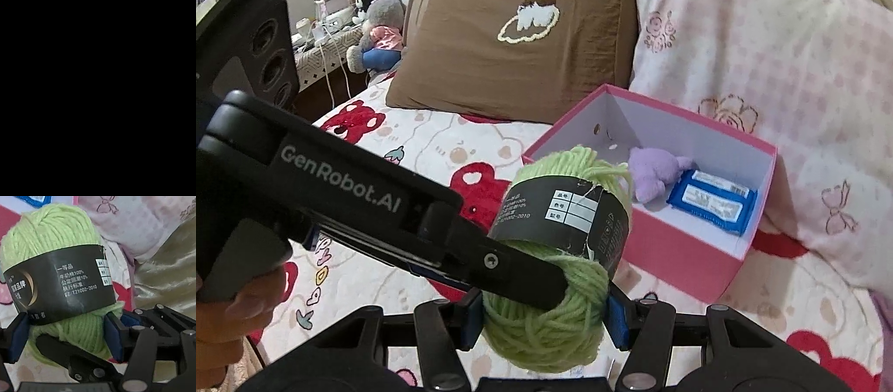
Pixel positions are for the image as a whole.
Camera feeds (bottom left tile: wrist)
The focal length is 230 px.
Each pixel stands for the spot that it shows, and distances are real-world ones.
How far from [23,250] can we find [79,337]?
0.063 metres

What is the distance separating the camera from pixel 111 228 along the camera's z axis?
0.572 meters

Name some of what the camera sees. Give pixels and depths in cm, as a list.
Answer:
- green yarn ball (52,245): 14.4 cm

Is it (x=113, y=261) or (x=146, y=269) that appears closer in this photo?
(x=113, y=261)

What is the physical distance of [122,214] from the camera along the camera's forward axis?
54.6 centimetres

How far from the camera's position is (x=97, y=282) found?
147 mm

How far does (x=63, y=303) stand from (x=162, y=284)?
0.895 m

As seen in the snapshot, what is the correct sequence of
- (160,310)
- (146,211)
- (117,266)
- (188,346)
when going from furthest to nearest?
(117,266), (146,211), (160,310), (188,346)

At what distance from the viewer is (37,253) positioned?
0.141 metres

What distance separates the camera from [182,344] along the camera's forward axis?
91mm

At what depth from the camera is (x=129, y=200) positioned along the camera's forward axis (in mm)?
528

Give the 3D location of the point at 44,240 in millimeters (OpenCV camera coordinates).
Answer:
(-33, -34, 142)

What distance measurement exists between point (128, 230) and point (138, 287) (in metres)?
0.453

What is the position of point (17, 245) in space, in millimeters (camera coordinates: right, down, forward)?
(-51, -30, 140)

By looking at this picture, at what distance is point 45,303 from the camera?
0.443 feet

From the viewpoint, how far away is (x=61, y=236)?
0.478 ft

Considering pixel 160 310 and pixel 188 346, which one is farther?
pixel 160 310

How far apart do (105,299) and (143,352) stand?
67mm
